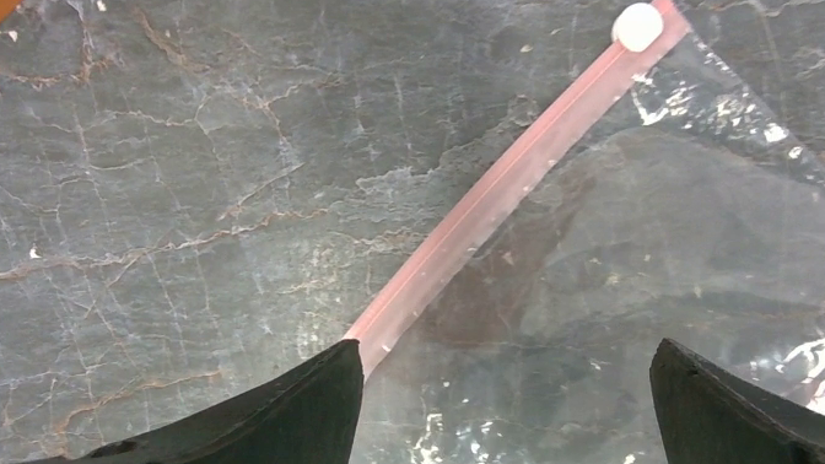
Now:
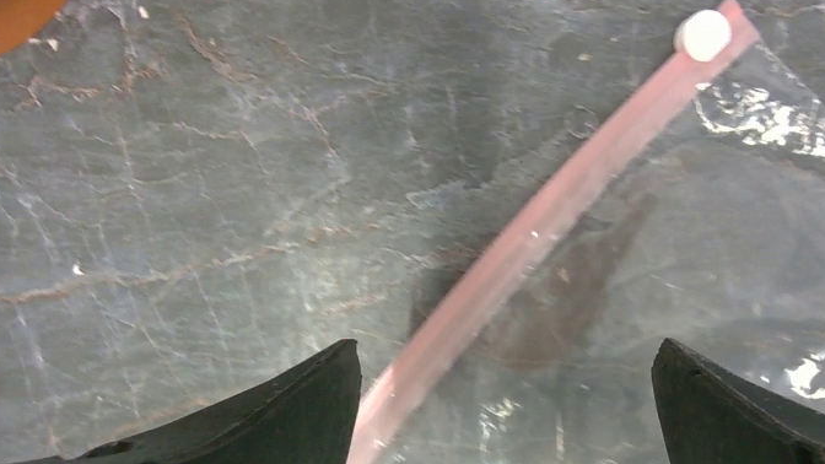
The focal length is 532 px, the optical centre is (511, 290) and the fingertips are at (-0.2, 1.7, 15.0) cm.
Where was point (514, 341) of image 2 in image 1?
[459, 322]
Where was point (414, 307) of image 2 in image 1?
[362, 289]
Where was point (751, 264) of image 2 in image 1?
[691, 247]
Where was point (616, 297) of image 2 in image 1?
[559, 279]
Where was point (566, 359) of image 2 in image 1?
[510, 339]
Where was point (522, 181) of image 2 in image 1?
[467, 167]
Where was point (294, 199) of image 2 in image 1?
[247, 185]
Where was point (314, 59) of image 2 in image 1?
[266, 51]
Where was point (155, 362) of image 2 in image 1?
[109, 344]
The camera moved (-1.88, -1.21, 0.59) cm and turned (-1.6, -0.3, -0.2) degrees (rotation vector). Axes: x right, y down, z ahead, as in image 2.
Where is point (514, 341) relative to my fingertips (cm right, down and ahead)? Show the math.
Same point in image 1: (459, 322)
Lens distortion: small
With the camera's turn undone = (459, 322) rotated by (1.6, 0.3, 0.2) degrees = (462, 307)
Parallax in x = 462 - 514 = -52 px
Pixels from centre = 462 - 511 = -49 px
Depth = (focal length * move right - pixels from centre * move ahead) / parallax = (532 * (-1.88) - (-49) * 0.59) / (-52) = (-1000.16 - (-28.91)) / (-52) = -971.25 / (-52) = 18.7 cm
Right of the camera = (x - centre x) * depth / focal length = (514 - 511) * 18.7 / 532 = 0.1 cm
Down from the camera = (y - centre y) * depth / focal length = (341 - 290) * 18.7 / 532 = 1.8 cm
From the fingertips = (right, down, depth) - fingertips = (0.1, 1.8, 18.7) - (-0.2, 1.7, 15.0) = (0.3, 0.1, 3.7) cm
Between the fingers? no
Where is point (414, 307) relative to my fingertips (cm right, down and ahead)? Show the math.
Same point in image 1: (362, 289)
Lens distortion: small
With the camera's turn undone = (362, 289) rotated by (1.6, 0.3, 0.2) degrees = (365, 274)
Parallax in x = 365 - 414 = -49 px
Pixels from centre = 365 - 511 = -146 px
Depth = (focal length * move right - pixels from centre * move ahead) / parallax = (532 * (-1.88) - (-146) * 0.59) / (-49) = (-1000.16 - (-86.14)) / (-49) = -914.02 / (-49) = 18.7 cm
Right of the camera = (x - centre x) * depth / focal length = (414 - 511) * 18.7 / 532 = -3.4 cm
Down from the camera = (y - centre y) * depth / focal length = (307 - 290) * 18.7 / 532 = 0.6 cm
From the fingertips = (right, down, depth) - fingertips = (-3.4, 0.6, 18.7) - (-0.2, 1.7, 15.0) = (-3.2, -1.1, 3.7) cm
Between the fingers? no
